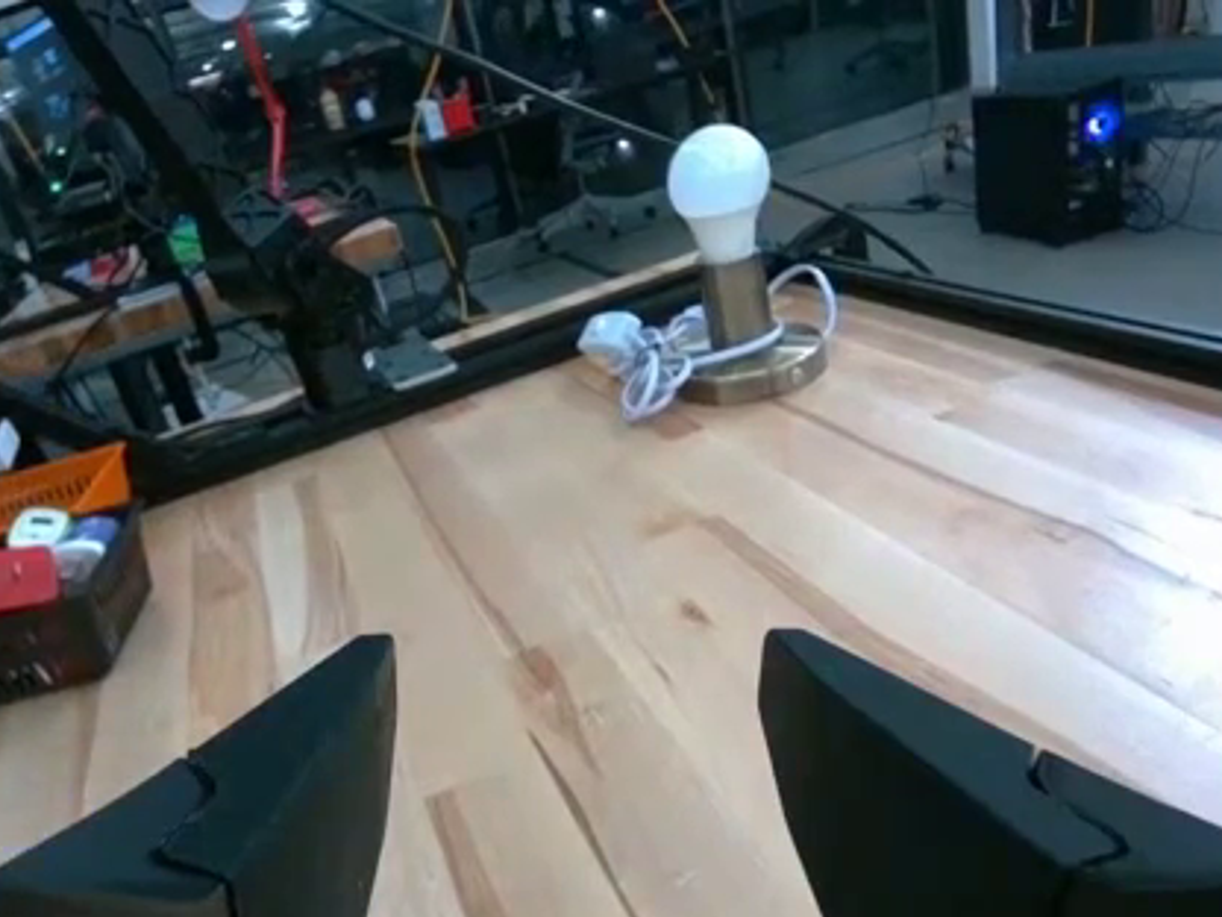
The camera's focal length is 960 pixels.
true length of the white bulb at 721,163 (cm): 8.2
